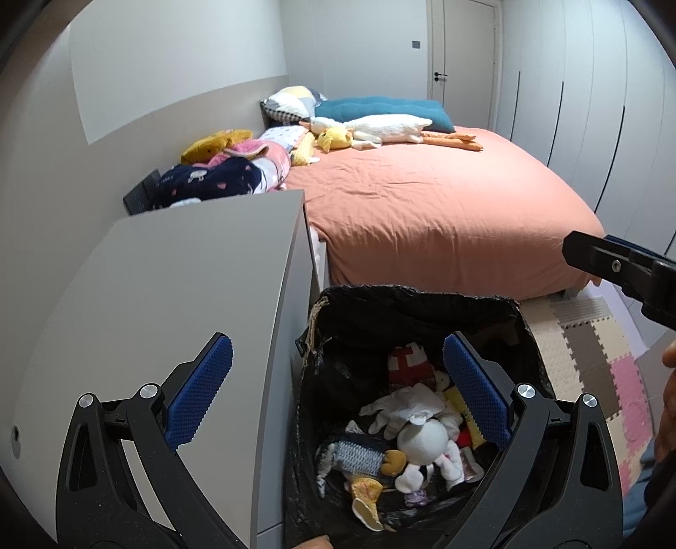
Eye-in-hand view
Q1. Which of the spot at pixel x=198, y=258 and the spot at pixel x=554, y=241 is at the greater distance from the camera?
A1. The spot at pixel x=554, y=241

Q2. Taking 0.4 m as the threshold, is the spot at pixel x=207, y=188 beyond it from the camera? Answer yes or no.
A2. Yes

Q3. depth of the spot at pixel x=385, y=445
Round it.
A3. 0.37 m

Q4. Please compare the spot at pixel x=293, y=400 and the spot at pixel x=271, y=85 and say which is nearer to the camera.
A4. The spot at pixel x=293, y=400

